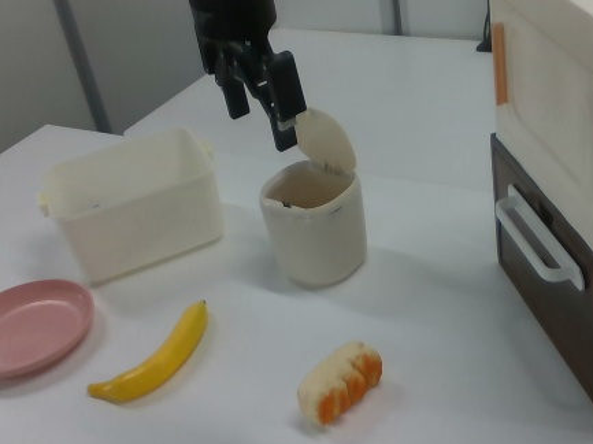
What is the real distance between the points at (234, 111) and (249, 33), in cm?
13.7
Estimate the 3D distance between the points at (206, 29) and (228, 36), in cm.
2.2
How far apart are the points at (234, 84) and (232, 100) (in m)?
0.017
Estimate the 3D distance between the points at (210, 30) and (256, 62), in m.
0.049
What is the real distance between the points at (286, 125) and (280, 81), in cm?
5.7
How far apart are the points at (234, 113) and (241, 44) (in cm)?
11.9
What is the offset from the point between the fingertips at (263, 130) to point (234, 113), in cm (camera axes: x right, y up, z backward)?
-3.3, 2.1, -2.2
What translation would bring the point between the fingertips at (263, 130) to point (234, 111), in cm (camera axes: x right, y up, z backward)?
-3.3, 2.2, -2.2
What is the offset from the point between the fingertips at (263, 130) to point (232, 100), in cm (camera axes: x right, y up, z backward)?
-3.4, 3.2, -1.4
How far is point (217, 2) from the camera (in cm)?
71.9
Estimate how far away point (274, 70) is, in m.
0.734
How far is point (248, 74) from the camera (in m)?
0.767
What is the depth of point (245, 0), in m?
0.724
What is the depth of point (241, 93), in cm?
85.7
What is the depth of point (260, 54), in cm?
75.2
